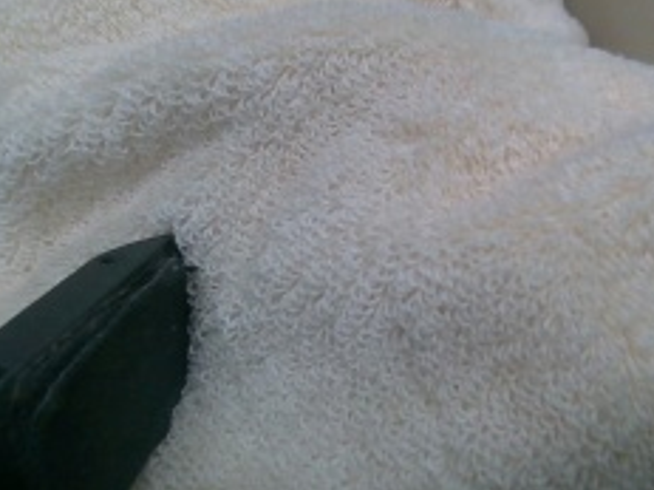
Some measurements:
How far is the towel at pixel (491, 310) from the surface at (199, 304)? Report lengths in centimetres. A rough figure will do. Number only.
4
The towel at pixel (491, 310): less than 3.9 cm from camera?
no
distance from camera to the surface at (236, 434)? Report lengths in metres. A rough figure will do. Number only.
0.09
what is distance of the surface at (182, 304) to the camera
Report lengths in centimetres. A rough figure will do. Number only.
9
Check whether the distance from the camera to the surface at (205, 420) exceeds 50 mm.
yes
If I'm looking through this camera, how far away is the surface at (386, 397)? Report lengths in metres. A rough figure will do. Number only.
0.08
